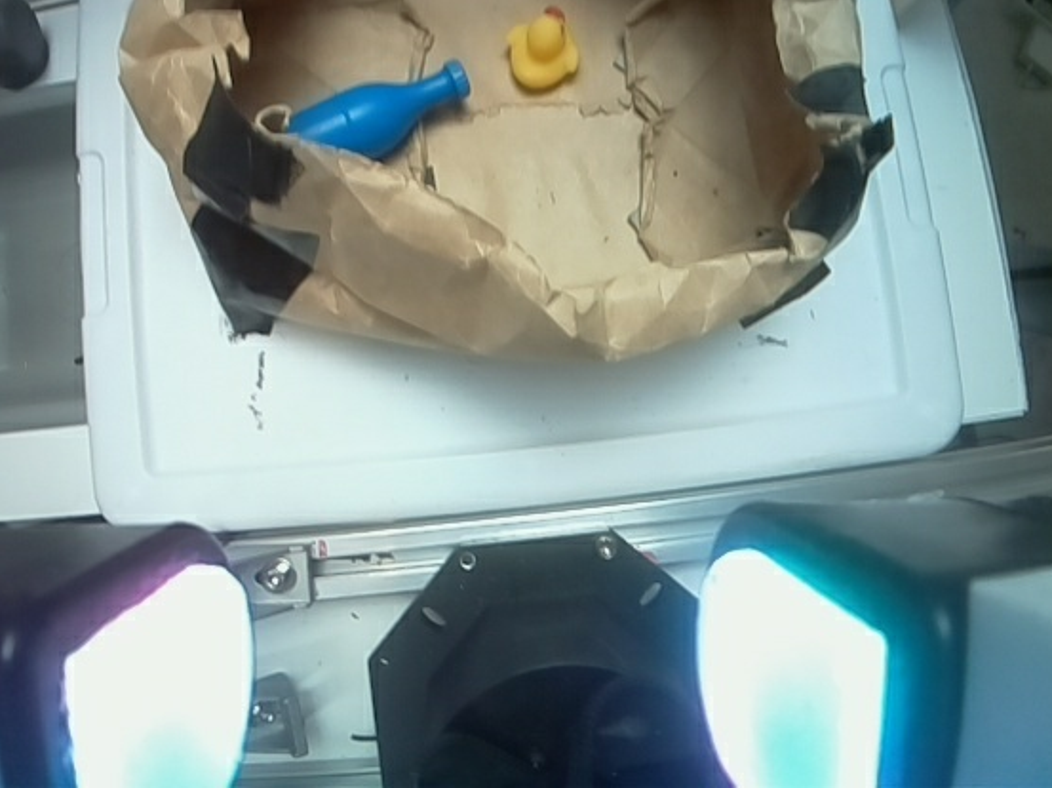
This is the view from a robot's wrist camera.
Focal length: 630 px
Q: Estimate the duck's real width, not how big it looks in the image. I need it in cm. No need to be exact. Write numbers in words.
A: Three centimetres
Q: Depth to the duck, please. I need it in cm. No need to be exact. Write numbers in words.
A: Twenty-eight centimetres
